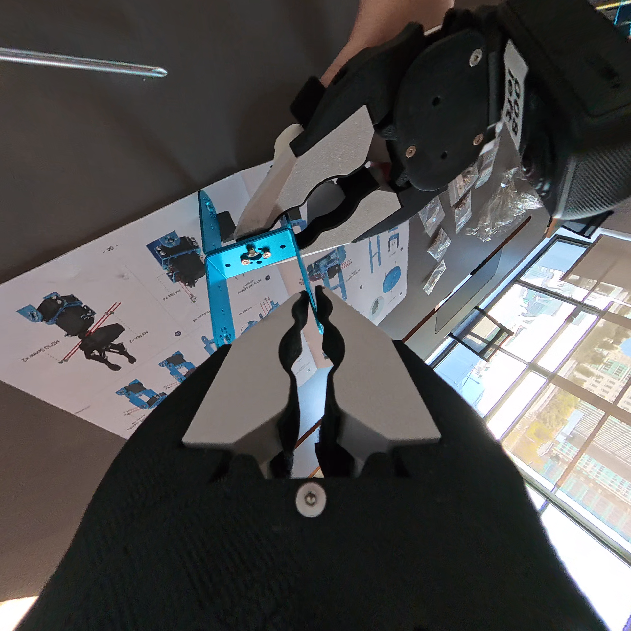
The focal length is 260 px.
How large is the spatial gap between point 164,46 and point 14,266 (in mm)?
153

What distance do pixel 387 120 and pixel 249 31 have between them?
116mm

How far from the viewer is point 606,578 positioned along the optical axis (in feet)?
7.083

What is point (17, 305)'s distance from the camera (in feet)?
0.538

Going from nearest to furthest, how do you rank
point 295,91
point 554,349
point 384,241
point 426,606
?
point 426,606, point 295,91, point 384,241, point 554,349

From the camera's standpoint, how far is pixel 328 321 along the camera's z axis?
106mm

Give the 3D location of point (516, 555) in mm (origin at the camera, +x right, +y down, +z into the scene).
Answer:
(33, 40, 44)

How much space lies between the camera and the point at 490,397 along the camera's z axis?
10.676 feet

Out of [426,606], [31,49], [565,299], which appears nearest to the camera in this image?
[426,606]

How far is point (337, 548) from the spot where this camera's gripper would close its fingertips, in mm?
121

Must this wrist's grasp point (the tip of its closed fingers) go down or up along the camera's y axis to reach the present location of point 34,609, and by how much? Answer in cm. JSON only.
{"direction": "down", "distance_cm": 5.9}

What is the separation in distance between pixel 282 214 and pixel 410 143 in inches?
3.16

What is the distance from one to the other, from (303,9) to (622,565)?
3934mm

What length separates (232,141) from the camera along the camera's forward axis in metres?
0.192

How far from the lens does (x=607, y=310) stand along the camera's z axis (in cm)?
341.9

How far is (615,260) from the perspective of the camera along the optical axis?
3707mm

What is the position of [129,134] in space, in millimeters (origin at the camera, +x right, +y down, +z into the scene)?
(-111, -108, 158)

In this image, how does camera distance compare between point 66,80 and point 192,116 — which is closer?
point 66,80

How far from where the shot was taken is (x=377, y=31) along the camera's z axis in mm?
143

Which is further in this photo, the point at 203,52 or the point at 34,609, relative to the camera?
the point at 203,52

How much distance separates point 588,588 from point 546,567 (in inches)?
147.35

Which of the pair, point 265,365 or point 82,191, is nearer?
point 265,365

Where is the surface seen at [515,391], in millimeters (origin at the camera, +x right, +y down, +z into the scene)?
(2434, 920, 3217)

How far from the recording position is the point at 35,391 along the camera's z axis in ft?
0.631

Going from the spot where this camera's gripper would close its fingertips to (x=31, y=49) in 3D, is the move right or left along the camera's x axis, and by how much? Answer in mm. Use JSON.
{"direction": "left", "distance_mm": 131}

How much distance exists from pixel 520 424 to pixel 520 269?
234.9 centimetres

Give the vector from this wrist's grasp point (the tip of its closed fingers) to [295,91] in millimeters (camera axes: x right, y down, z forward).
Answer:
(-13, -158, 49)
